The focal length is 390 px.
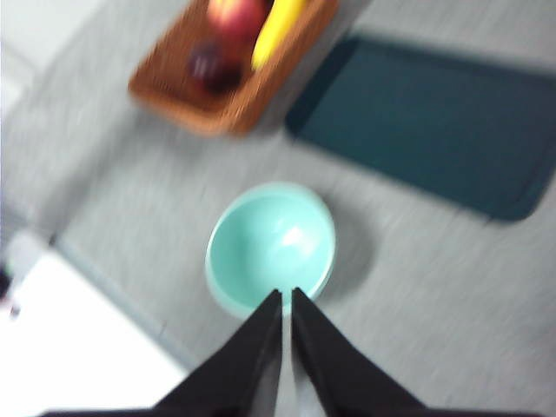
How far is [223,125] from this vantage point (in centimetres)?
41.3

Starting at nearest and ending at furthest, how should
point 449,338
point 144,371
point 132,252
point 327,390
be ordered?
point 327,390
point 449,338
point 144,371
point 132,252

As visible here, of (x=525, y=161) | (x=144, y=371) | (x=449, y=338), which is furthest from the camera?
(x=144, y=371)

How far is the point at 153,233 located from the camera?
46.1cm

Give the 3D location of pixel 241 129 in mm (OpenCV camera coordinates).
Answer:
(-50, -92, 457)

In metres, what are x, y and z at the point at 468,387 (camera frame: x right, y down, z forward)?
(0.137, 0.134, 0.293)

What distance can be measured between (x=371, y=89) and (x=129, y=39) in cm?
43.2

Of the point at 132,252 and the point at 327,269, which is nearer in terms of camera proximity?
the point at 327,269

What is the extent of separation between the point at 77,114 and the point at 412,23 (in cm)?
49.7

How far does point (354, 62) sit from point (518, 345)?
1.078 ft

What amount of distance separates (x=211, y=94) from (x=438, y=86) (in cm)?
26.8

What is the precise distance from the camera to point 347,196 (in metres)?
0.391

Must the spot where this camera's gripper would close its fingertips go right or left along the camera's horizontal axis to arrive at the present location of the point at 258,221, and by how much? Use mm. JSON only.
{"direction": "left", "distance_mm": 27}

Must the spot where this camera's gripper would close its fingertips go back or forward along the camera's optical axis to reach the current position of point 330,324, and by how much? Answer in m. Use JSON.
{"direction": "back", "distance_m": 0.027}

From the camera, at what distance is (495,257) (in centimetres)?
32.2

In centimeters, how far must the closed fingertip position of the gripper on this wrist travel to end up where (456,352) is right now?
23.9

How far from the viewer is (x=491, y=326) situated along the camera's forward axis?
0.996 feet

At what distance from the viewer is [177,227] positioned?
1.485 ft

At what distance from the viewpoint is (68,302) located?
46.4 centimetres

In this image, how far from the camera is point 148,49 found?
0.612m

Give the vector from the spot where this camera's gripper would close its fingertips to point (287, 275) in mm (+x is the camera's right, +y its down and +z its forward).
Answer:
(1, 36, 253)

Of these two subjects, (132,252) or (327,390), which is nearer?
(327,390)

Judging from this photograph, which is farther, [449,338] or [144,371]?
[144,371]

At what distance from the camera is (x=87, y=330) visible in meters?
0.437

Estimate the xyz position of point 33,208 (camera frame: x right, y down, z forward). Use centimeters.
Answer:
(-35.5, 0.1, 55.6)

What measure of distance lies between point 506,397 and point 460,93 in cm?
27.2

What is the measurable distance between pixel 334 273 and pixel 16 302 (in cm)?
40.9
